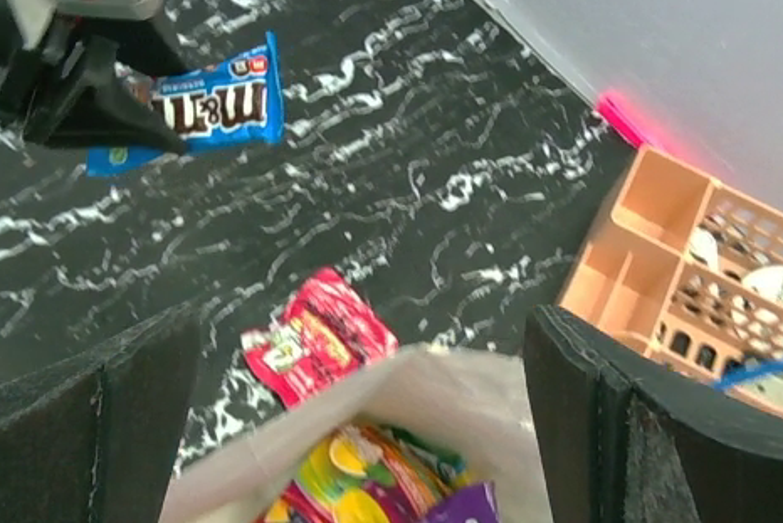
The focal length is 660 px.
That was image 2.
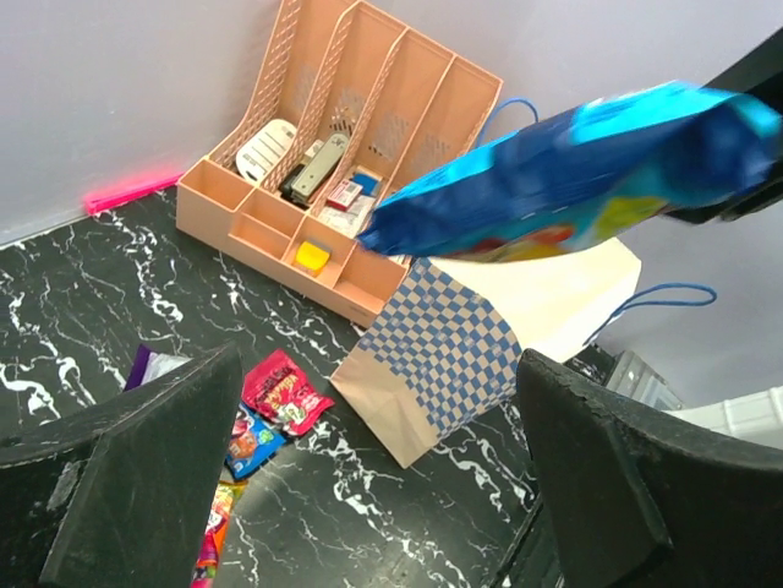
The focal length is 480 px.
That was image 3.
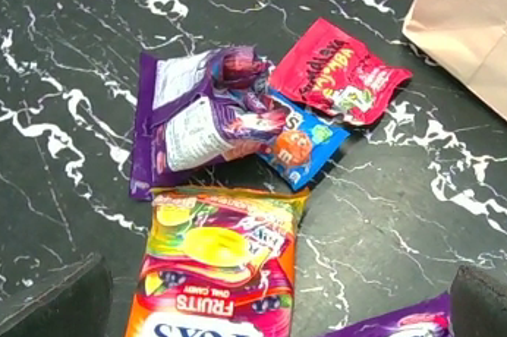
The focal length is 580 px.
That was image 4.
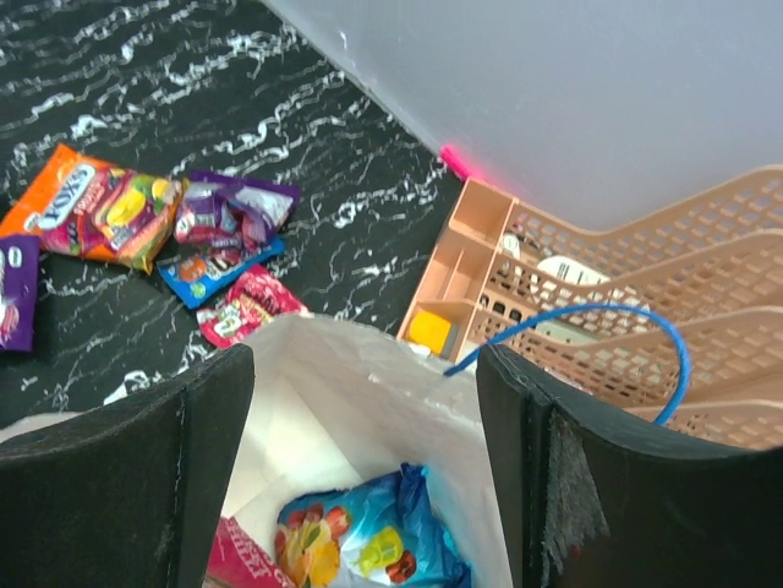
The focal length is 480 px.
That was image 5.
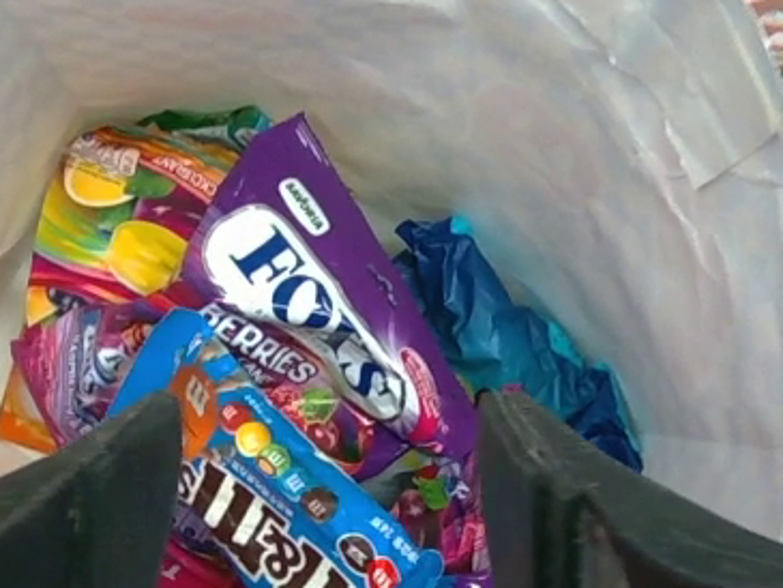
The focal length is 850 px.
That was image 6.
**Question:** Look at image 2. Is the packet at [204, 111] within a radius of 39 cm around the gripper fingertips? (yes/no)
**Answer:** yes

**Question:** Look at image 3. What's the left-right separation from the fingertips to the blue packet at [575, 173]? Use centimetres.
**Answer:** The side offset from the fingertips to the blue packet at [575, 173] works out to 8.0 cm right.

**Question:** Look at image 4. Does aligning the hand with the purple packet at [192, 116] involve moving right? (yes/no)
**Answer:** no

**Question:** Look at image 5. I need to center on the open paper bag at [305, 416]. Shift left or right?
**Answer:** To reach the open paper bag at [305, 416], the hand has to go left.

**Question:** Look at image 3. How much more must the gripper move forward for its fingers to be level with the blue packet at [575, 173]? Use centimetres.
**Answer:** Measured along the approach axis, the fingertips are short of the blue packet at [575, 173] by 8.3 cm.

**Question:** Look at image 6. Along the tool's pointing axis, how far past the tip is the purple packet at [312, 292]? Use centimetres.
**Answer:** The forward offset of the purple packet at [312, 292] from the gripper's fingertips along the gripper's axis is 10.3 cm.

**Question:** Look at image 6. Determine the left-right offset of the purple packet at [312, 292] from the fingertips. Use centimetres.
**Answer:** The lateral offset of the purple packet at [312, 292] from the gripper fingertips is 1.2 cm left.

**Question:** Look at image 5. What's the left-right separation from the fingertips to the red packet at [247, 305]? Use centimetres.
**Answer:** With respect to the gripper tips, the lateral displacement of the red packet at [247, 305] is 15.1 cm left.

